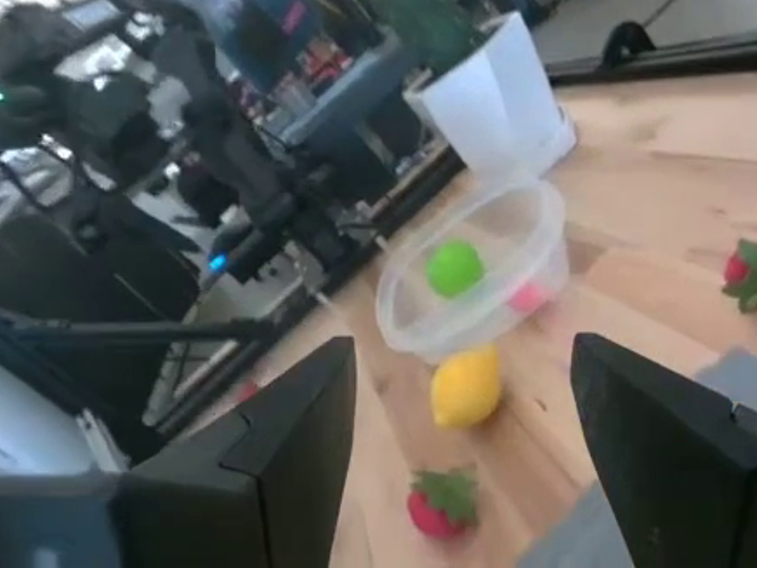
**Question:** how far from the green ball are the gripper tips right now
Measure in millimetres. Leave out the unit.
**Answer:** 361

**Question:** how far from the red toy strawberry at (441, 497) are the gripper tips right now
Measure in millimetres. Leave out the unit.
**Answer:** 226

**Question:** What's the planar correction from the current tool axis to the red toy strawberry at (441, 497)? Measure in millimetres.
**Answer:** right: 5, down: 174

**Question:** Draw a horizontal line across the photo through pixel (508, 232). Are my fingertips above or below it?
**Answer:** below

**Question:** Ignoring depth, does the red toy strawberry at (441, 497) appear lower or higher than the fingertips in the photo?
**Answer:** lower

